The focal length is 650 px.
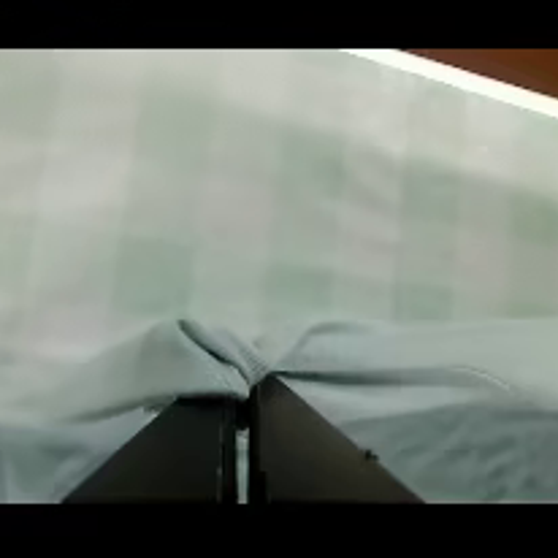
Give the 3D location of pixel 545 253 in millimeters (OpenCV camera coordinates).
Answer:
(169, -16, 421)

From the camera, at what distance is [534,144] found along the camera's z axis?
0.43 meters

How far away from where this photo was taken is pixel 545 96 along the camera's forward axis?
0.44m

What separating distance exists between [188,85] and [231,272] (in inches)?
4.04

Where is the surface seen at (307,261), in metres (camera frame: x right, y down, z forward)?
(0.016, -0.010, 0.359)

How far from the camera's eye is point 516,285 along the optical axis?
1.343ft

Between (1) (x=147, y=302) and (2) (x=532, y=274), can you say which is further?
(2) (x=532, y=274)

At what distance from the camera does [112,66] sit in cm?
33.2

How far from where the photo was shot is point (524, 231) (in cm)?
41.7

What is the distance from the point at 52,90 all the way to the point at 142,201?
0.229 feet

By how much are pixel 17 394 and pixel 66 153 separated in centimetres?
11.9

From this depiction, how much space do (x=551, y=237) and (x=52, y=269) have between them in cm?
30.6

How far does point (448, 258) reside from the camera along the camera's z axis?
394 millimetres

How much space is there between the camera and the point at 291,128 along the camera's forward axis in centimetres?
36.6

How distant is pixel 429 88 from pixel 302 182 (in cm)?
10.8

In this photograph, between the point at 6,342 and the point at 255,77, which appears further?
the point at 255,77

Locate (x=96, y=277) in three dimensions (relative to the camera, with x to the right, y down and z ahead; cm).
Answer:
(-9.0, -0.1, 31.6)

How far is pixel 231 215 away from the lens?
1.137 feet

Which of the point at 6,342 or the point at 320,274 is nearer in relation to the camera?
the point at 6,342

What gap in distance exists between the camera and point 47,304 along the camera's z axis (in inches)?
12.07

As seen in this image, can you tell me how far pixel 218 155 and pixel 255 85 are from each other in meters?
0.05
